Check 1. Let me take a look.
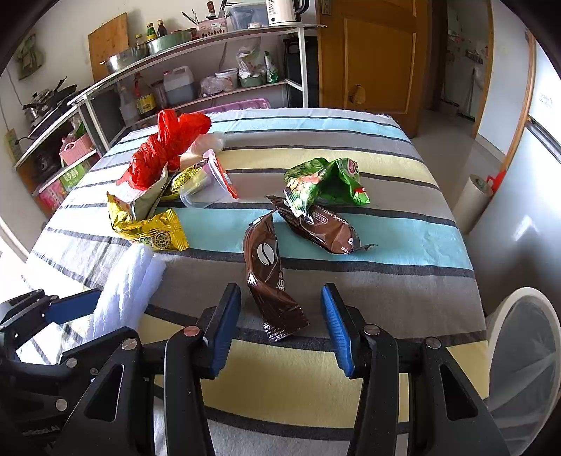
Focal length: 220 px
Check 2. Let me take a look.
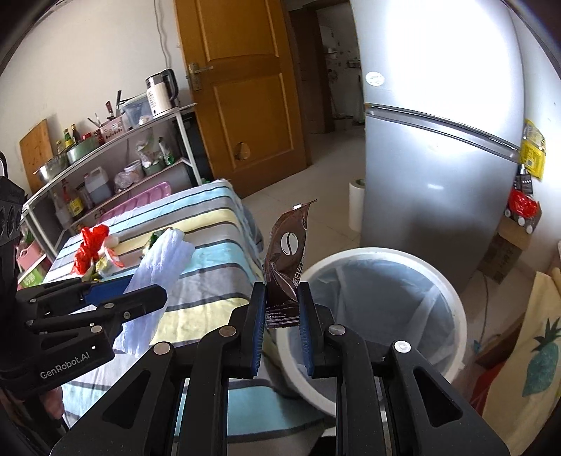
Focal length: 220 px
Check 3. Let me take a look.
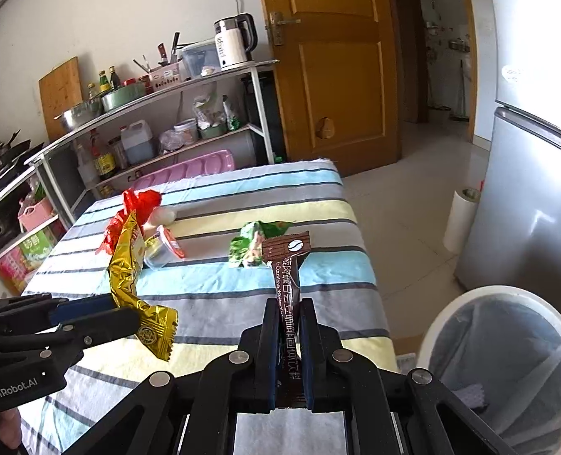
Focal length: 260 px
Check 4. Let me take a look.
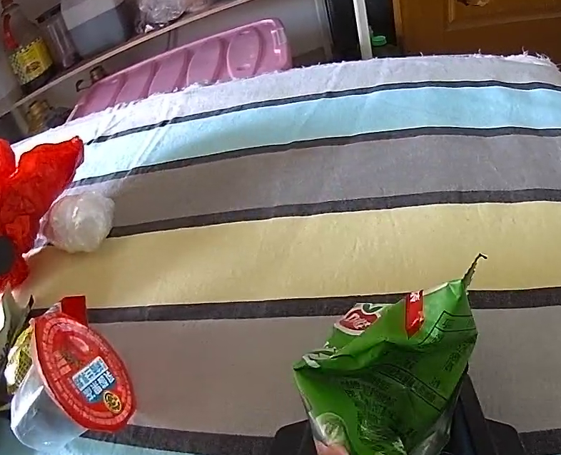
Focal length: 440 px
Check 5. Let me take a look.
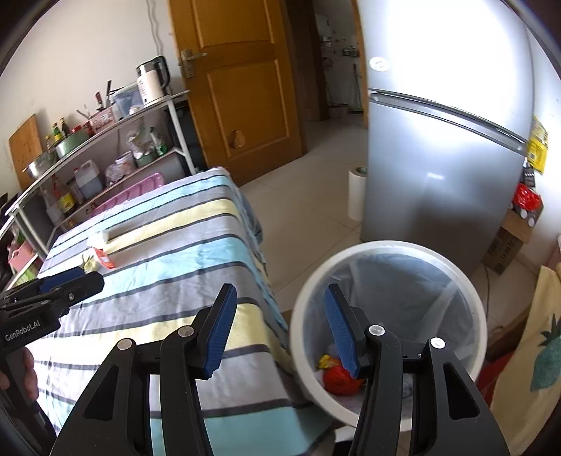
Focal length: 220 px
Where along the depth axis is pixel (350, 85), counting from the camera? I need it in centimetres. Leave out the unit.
276.0
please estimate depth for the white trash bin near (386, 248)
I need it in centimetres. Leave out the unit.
27.4
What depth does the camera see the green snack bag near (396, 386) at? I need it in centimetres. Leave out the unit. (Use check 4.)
8.7
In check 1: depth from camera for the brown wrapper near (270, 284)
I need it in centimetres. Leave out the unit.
11.9
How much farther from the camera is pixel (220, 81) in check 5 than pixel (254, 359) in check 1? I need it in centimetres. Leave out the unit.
88.6
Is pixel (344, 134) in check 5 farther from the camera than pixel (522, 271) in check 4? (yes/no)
Yes
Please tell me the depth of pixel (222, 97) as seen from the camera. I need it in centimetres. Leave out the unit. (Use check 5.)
105.4
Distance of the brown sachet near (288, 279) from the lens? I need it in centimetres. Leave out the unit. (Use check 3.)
11.8
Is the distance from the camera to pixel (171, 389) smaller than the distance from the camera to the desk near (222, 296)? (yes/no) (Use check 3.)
Yes
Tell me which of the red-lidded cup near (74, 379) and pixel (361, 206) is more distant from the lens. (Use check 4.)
pixel (361, 206)
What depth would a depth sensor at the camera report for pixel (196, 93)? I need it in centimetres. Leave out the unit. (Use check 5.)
95.0
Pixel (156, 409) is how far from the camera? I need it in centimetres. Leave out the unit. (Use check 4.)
14.4
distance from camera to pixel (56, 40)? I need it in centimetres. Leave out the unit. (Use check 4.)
101.7
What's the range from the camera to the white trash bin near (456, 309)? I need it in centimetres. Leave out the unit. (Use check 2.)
19.3
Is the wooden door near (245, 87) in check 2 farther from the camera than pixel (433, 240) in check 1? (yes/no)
Yes
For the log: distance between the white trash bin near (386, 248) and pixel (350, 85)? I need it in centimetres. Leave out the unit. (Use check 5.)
365.5
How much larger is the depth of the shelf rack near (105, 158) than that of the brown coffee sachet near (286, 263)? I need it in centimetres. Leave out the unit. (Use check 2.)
90.7
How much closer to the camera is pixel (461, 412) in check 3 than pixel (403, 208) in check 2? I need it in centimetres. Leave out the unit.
55.7
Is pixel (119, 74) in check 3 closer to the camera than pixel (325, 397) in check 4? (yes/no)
No
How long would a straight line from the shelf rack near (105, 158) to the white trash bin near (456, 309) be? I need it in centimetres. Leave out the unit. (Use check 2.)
173.6
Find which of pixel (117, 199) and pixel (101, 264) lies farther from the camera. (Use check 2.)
pixel (117, 199)
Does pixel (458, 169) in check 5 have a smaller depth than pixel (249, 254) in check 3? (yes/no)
No
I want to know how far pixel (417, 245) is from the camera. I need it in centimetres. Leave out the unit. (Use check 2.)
61.4
